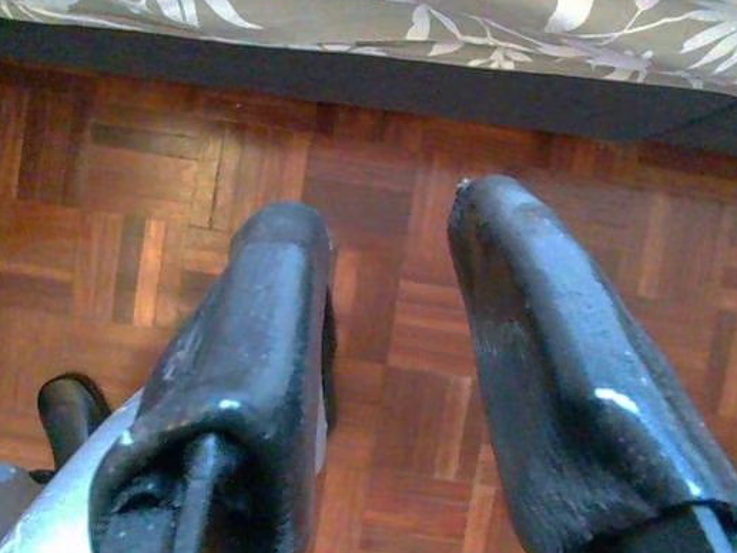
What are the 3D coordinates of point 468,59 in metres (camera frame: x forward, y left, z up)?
(0.444, -0.078, 0.169)

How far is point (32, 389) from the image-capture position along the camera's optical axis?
70.7 cm

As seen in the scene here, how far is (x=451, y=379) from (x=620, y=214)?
29.9 cm

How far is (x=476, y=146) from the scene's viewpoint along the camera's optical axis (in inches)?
27.19

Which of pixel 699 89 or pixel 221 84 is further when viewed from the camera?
pixel 221 84

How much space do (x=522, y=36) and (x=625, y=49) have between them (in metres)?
0.07

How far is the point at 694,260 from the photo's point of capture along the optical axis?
71.7 cm

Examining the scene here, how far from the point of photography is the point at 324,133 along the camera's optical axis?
68.6 centimetres

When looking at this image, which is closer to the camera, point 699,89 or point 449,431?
point 699,89

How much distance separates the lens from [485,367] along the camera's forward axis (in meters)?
0.08

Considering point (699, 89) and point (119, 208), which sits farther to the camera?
point (119, 208)

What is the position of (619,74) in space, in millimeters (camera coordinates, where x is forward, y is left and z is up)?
(441, -197, 158)

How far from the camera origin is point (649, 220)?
0.71 metres

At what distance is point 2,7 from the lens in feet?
1.51

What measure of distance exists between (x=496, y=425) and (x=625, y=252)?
708mm

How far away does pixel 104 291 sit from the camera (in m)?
0.70

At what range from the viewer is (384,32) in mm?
421

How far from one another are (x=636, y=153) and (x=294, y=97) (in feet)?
1.40

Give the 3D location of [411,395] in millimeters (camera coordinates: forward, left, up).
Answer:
(714, -53, -151)

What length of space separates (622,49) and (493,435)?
0.39 meters

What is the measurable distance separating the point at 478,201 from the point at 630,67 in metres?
0.41
